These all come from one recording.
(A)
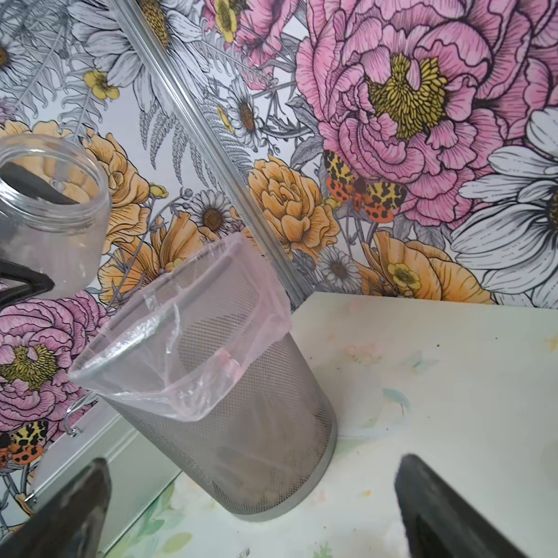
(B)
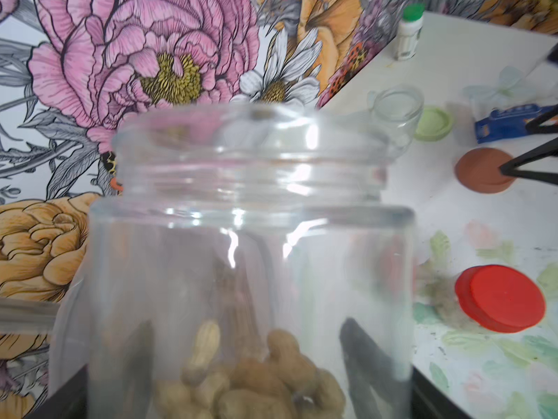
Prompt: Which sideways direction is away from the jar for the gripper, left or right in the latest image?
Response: left

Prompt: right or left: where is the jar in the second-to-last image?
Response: left

